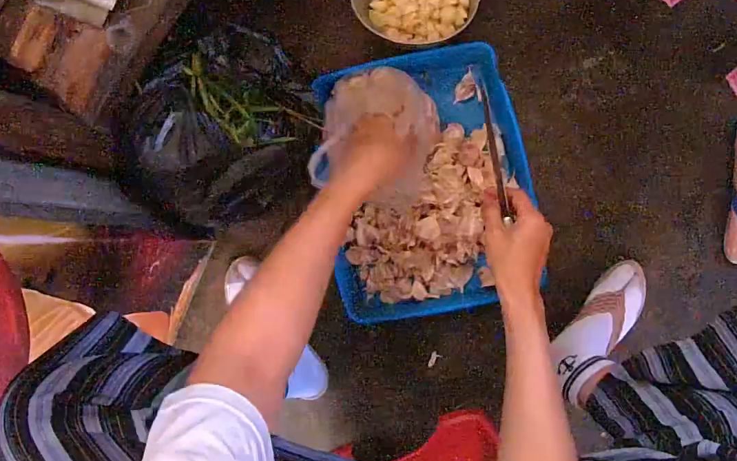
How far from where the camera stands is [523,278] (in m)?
0.391

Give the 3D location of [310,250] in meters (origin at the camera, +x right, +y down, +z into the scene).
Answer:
(-0.048, 0.017, 0.351)

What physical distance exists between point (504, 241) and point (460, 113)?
26.6 centimetres

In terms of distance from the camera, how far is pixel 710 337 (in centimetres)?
30.9

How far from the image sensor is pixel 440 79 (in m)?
0.590

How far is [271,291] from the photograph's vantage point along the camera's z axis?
0.330 m

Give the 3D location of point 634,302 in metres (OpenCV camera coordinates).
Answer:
(0.390, 0.118, 0.535)

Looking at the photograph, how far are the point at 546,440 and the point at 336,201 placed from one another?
28.6cm

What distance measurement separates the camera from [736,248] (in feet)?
1.670

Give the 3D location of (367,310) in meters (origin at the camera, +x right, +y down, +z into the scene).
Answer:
(-0.002, 0.117, 0.611)

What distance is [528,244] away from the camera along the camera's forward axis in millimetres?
398

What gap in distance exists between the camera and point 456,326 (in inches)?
24.25

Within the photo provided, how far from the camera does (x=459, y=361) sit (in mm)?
605

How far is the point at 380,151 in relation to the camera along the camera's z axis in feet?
1.373
